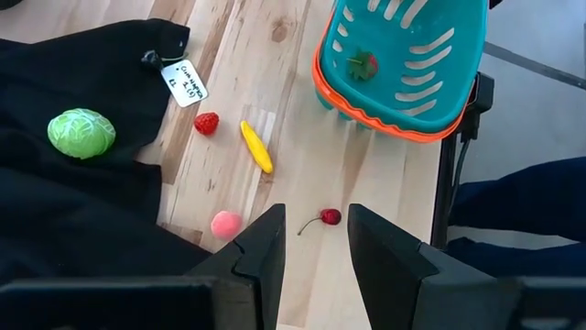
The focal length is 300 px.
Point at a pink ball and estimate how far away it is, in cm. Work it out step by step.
Position in the image: (226, 223)
Endpoints: (219, 238), (231, 213)
Size in pixels = √((231 − 219)² + (238 − 213)²) = 28 px
Actual size ≈ 2.9 cm
Distance from the camera = focal length × actual size ÷ size in pixels = 300 × 2.9 ÷ 28 = 31.1 cm
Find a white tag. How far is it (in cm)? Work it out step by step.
Position in the image: (181, 78)
Endpoints: (174, 64), (195, 102)
Size in pixels = √((195 − 174)² + (102 − 64)²) = 43 px
Actual size ≈ 5.0 cm
Distance from the camera = focal length × actual size ÷ size in pixels = 300 × 5.0 ÷ 43 = 34.9 cm
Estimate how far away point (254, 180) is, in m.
0.34
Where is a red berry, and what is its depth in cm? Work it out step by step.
Position in the image: (206, 120)
Endpoints: (194, 124), (217, 124)
Size in pixels = 217 − 194 = 23 px
Actual size ≈ 2.4 cm
Distance from the camera = focal length × actual size ÷ size in pixels = 300 × 2.4 ÷ 23 = 31.3 cm
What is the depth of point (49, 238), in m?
0.27
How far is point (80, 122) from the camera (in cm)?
27.2
